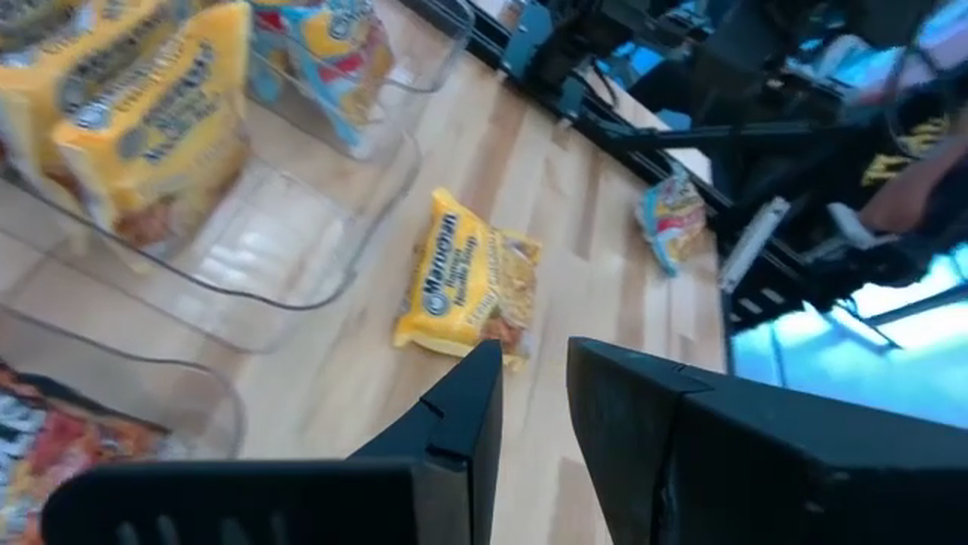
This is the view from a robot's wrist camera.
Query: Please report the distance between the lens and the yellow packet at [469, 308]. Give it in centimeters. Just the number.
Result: 40.7
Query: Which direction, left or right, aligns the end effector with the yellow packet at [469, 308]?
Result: left
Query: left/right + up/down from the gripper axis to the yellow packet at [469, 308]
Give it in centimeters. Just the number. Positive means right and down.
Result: [-2.7, 10.7]
